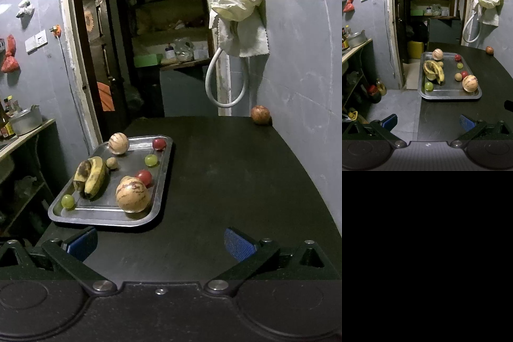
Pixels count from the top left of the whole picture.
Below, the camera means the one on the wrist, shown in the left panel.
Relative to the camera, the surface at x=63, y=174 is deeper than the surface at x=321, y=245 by one hundred four centimetres.
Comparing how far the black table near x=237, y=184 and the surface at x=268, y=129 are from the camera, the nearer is the black table near x=237, y=184.
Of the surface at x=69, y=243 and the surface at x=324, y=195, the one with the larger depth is the surface at x=324, y=195.
